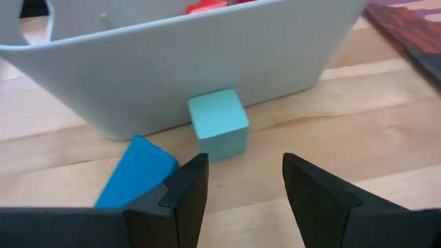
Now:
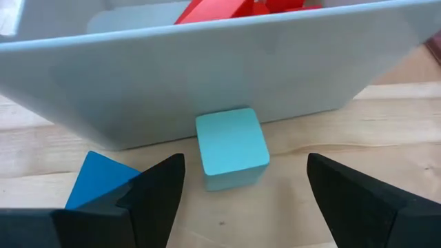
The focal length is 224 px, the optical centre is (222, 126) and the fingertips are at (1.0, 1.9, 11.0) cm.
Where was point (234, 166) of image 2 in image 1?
[221, 130]
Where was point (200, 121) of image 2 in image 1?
[191, 103]
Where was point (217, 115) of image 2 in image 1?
[205, 96]
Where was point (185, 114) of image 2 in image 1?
[179, 97]
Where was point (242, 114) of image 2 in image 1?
[225, 94]
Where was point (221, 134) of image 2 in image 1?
[209, 110]
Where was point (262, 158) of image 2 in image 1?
[242, 122]
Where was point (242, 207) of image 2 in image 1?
[234, 172]
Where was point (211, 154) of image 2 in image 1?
[202, 124]
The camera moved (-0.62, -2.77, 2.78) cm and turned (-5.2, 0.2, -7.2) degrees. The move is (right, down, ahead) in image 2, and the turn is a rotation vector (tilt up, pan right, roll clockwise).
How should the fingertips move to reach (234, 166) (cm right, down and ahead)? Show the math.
In image 1: (221, 130)
Lens distortion: small
Corrected for the turn = (221, 130) rotated by (5.2, -0.2, 7.2) degrees = (221, 109)
Parallax in y = 109 - 166 = -57 px
Pixels from centre = 109 - 126 = -17 px
Depth = (focal length × move down - pixels from centre × move ahead) / parallax = (224 × (-2.77) - (-17) × 2.78) / (-57) = (-620.48 - (-47.26)) / (-57) = -573.22 / (-57) = 10.1 cm
Right of the camera = (x - centre x) × depth / focal length = (234 - 222) × 10.1 / 224 = 0.5 cm
Down from the camera = (y - centre y) × depth / focal length = (166 - 126) × 10.1 / 224 = 1.8 cm
Offset = (right, down, depth) - fingertips = (0.5, 1.8, 10.1) - (1.0, 1.9, 11.0) = (-0.5, -0.1, -0.9) cm
Is that point where the fingertips would close? yes
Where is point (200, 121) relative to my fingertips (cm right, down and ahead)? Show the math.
In image 1: (191, 103)
Lens distortion: small
Corrected for the turn = (191, 103) rotated by (5.2, -0.2, 7.2) degrees = (194, 78)
Parallax in y = 78 - 121 = -43 px
Pixels from centre = 78 - 126 = -48 px
Depth = (focal length × move down - pixels from centre × move ahead) / parallax = (224 × (-2.77) - (-48) × 2.78) / (-43) = (-620.48 - (-133.44)) / (-43) = -487.04 / (-43) = 11.3 cm
Right of the camera = (x - centre x) × depth / focal length = (200 - 222) × 11.3 / 224 = -1.1 cm
Down from the camera = (y - centre y) × depth / focal length = (121 - 126) × 11.3 / 224 = -0.3 cm
Offset = (right, down, depth) - fingertips = (-1.1, -0.3, 11.3) - (1.0, 1.9, 11.0) = (-2.1, -2.2, 0.3) cm
Is that point where the fingertips would close? no
